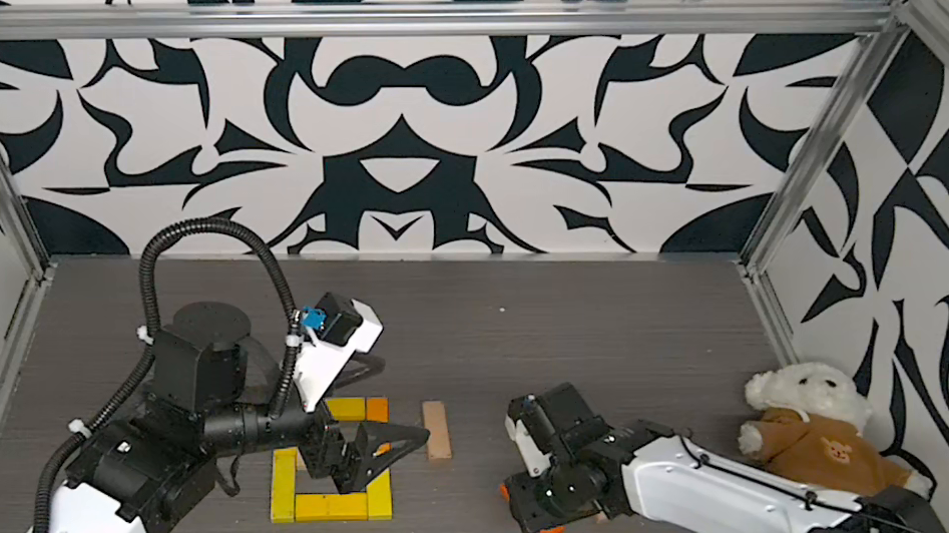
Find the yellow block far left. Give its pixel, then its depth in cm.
(283, 494), 94.3 cm
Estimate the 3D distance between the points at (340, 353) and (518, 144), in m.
0.657
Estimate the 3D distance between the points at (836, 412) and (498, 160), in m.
0.562
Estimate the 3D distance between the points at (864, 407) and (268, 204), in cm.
88.6
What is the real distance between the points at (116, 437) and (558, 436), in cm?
41.2
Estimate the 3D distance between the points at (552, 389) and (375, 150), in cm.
52.4
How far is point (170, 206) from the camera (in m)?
1.195
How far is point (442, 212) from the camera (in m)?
1.221
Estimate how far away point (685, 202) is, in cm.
120.0
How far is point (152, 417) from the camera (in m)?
0.562
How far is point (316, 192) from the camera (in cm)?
118.5
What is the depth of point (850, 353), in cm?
102.8
